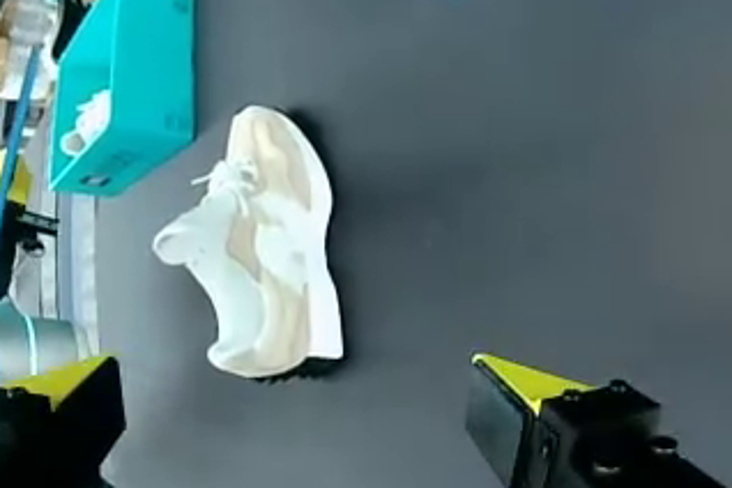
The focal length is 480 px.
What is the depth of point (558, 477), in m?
0.063
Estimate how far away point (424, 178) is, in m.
0.407
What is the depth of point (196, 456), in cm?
64.1
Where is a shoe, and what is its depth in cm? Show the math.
Pixel: (261, 245)
Endpoints: (152, 251), (325, 237)
Apparent size = sqrt((325 - 152)^2 + (251 - 237)^2) = 174 px
True size ≈ 16.6 cm
Depth = focal length * true size / apparent size = 480 * 16.6 / 174 = 45.8 cm
